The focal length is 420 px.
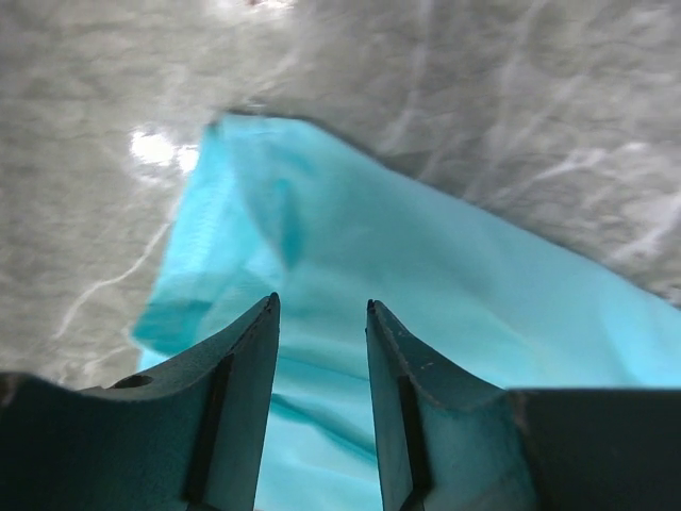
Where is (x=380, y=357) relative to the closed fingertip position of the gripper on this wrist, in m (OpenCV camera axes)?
(0.016, 0.007, -0.045)

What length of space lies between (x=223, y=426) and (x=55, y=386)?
47 millimetres

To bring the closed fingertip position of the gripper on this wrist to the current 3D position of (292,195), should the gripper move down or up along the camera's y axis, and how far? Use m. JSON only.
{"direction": "up", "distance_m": 0.042}

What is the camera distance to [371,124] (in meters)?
0.15

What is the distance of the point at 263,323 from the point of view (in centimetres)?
11.7

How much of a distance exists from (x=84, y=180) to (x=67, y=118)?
2.4 cm

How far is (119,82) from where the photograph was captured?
0.477 feet

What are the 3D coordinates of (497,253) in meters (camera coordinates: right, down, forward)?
(0.064, -0.002, 0.168)

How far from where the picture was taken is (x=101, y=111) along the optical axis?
0.492 ft

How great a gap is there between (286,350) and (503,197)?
11.5cm

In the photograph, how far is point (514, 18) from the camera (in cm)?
13.7

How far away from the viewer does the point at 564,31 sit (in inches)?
5.47

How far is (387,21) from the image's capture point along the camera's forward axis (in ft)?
0.45

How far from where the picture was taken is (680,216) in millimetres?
173

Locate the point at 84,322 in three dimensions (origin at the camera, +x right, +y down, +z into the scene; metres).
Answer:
(-0.122, 0.031, 0.198)

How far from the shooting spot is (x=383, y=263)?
0.576ft

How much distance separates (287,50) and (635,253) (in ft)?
0.56

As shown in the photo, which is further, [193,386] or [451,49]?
[451,49]

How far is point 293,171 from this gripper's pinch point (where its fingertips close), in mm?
52

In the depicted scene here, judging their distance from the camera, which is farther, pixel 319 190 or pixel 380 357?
pixel 319 190

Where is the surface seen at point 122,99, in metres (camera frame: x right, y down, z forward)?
(-0.078, -0.057, 0.148)

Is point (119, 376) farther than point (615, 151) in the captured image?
Yes

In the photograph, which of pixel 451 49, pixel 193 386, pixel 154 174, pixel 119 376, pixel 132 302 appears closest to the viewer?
pixel 193 386

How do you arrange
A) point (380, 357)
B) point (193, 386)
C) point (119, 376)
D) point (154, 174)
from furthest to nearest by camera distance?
point (119, 376), point (154, 174), point (380, 357), point (193, 386)

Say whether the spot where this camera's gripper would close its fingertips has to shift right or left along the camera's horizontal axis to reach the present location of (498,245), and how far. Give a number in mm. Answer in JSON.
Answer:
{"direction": "right", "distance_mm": 71}

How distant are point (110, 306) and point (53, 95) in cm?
9.3

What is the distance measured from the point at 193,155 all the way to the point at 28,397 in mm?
137
